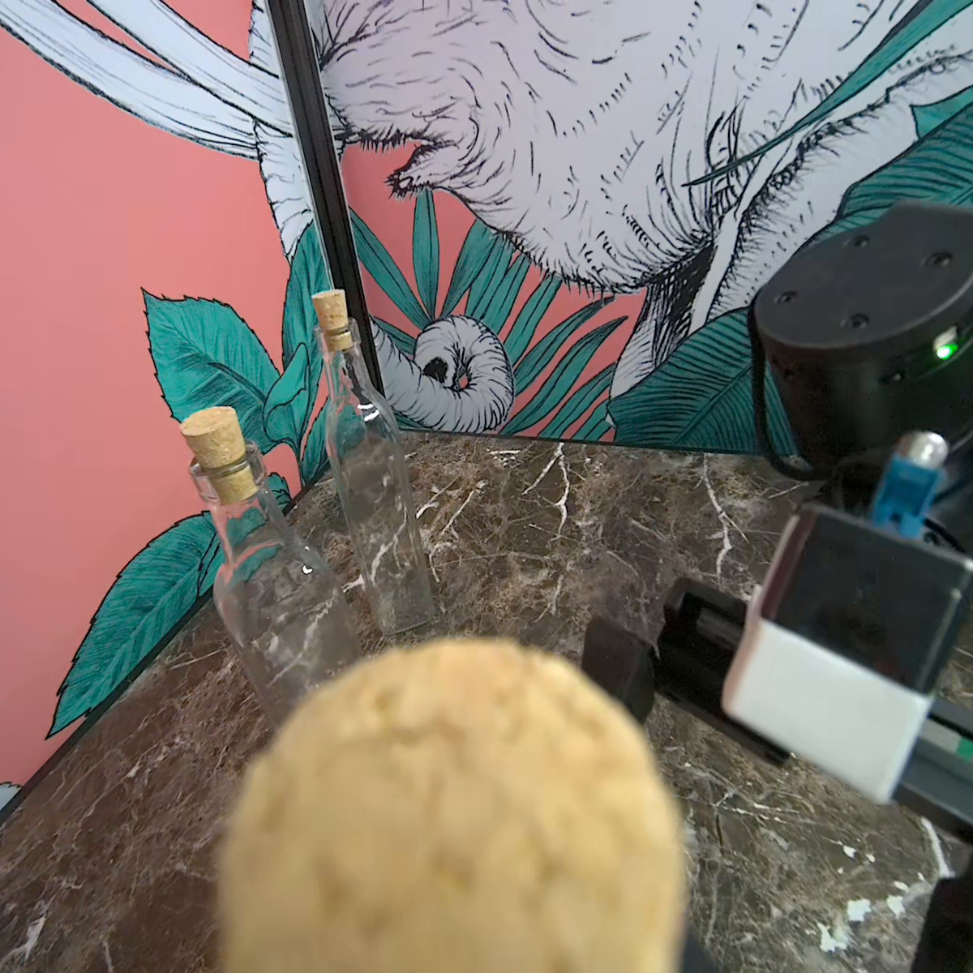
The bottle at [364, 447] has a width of 56 mm.
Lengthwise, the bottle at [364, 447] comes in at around 269 mm.
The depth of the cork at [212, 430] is 226 mm.
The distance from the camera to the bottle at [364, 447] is 404 mm.
